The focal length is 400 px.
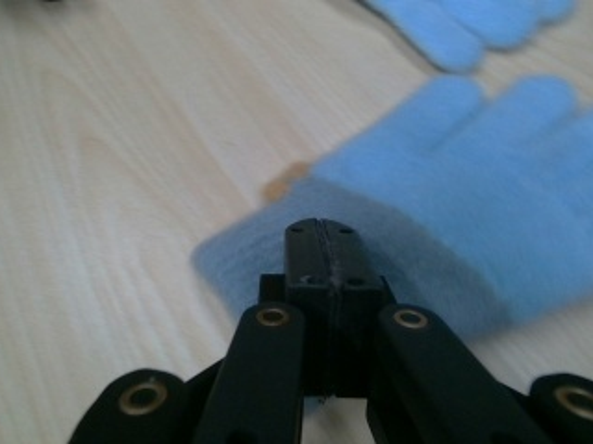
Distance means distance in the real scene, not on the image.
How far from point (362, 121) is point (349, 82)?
17 millimetres

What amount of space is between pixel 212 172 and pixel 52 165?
0.065 metres

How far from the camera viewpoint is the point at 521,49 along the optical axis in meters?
0.144

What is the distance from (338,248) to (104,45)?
146mm

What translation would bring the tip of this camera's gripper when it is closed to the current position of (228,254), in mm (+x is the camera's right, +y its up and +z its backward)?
(-24, -3, -8)

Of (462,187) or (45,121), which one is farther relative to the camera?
(45,121)

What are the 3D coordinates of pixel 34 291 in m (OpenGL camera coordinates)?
(-0.090, -0.024, -0.133)

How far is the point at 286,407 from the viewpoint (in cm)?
5.1

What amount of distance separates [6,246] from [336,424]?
12.8 centimetres

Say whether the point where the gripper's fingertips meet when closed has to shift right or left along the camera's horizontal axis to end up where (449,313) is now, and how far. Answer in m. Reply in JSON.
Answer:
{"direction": "right", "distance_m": 0.032}

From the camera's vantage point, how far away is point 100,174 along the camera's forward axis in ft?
0.476

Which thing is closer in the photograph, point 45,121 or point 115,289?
point 115,289

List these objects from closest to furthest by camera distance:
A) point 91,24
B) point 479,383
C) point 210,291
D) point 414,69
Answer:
point 479,383
point 210,291
point 414,69
point 91,24

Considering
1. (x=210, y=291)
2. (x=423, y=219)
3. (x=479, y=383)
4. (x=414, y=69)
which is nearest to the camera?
(x=479, y=383)

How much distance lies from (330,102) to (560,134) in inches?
2.77

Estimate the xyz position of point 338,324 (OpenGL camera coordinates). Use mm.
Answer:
(8, -19, -75)

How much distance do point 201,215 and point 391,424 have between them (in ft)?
0.299

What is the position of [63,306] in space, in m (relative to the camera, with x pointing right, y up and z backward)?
(-0.077, -0.028, -0.130)

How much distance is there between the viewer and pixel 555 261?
9.5 centimetres

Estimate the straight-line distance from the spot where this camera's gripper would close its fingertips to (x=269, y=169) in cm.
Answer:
3.7

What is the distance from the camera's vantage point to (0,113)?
0.162 m

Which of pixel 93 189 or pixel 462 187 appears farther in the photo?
pixel 93 189

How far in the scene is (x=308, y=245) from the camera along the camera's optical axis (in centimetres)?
9.0

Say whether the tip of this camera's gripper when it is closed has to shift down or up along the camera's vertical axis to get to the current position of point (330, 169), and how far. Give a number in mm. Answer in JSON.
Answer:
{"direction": "up", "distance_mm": 22}

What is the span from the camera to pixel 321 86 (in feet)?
0.482

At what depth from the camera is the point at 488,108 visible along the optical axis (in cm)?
11.8

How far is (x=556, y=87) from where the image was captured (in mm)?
125
